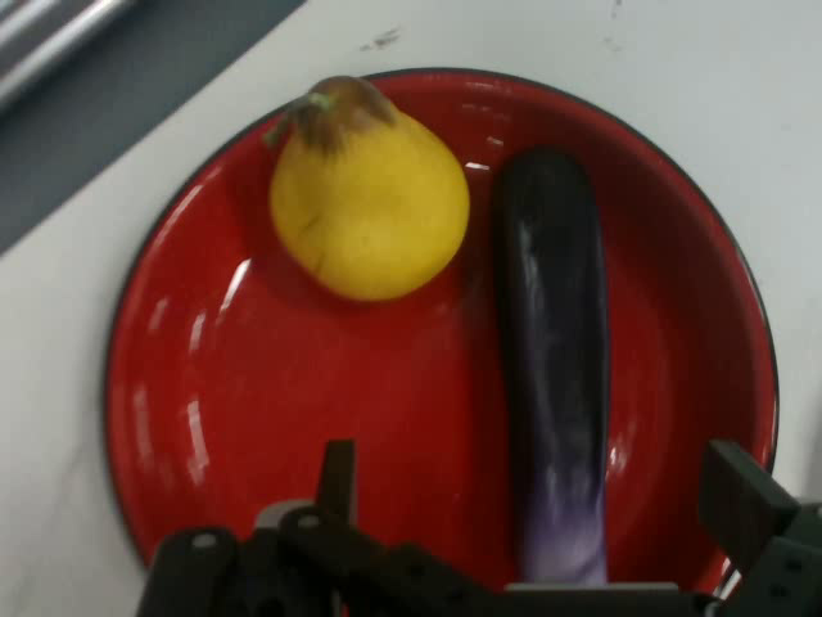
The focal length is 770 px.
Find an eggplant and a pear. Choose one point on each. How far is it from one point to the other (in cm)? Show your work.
Eggplant: pixel (552, 347), depth: about 26.6 cm
Pear: pixel (369, 211), depth: about 24.8 cm
Gap across the image: about 7.6 cm
Depth gap = 26.6 - 24.8 = 1.8 cm
Total distance = sqrt(gap across the image^2 + depth gap^2) = sqrt(7.6^2 + 1.8^2) = 7.8 cm
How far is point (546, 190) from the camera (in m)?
0.276
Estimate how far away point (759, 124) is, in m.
0.315
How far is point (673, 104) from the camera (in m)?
0.317
